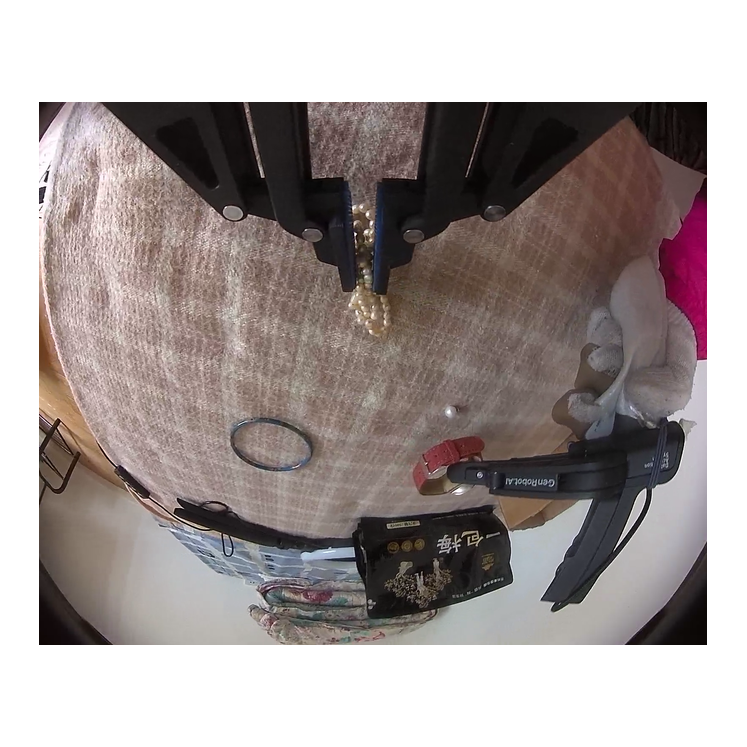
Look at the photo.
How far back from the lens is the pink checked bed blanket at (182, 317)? About 12.4 centimetres.
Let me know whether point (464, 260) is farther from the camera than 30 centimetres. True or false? False
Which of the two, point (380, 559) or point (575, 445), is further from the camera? Point (380, 559) sits farther back.
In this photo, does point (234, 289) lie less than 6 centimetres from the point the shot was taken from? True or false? False
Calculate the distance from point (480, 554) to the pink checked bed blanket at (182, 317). The distance is about 45.2 centimetres.
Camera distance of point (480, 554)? 30.0 centimetres or so.
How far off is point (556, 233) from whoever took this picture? It's 11.8 centimetres away.
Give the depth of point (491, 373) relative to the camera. It's 17.9 centimetres away.
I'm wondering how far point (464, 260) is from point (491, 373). Best guess: 8.9 centimetres.
